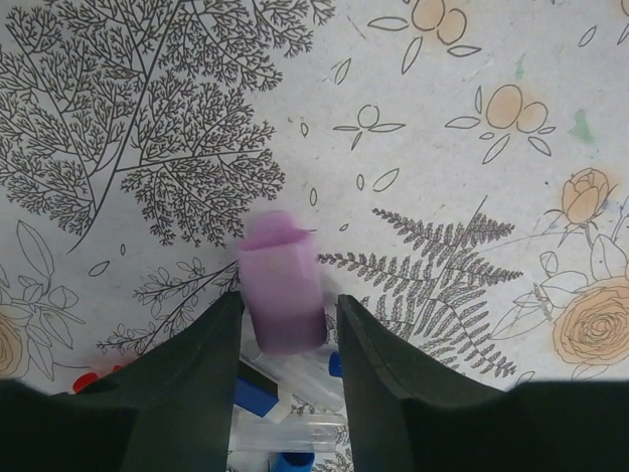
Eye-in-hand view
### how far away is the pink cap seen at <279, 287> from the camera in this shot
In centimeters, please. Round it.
14 centimeters from the camera.

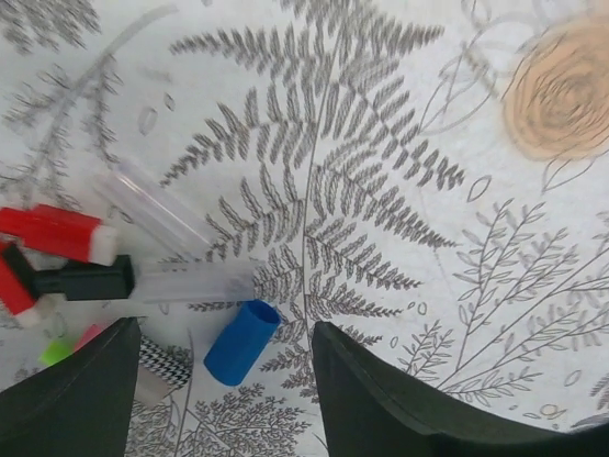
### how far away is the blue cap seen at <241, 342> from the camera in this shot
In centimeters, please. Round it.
17 centimeters from the camera.

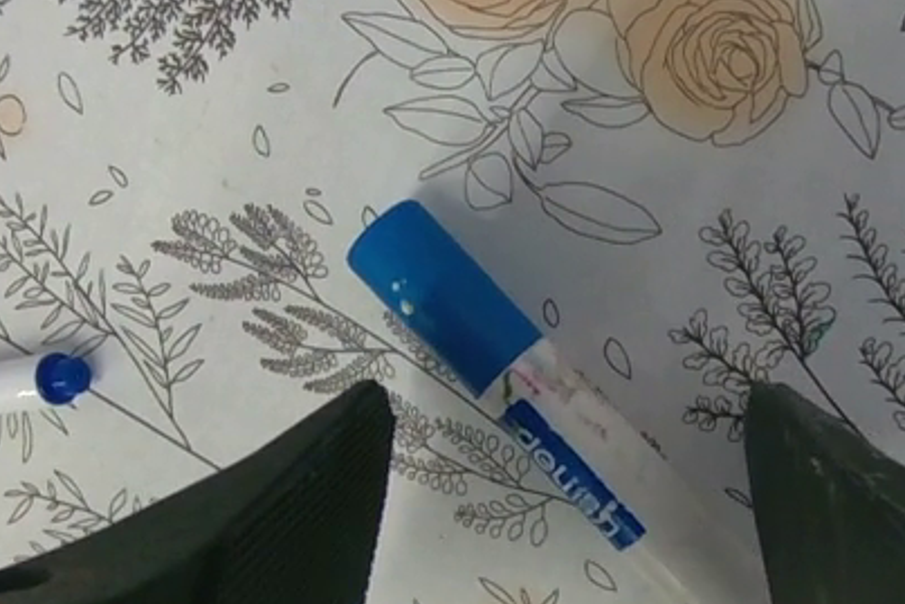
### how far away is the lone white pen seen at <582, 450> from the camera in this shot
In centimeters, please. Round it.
15 centimeters from the camera.

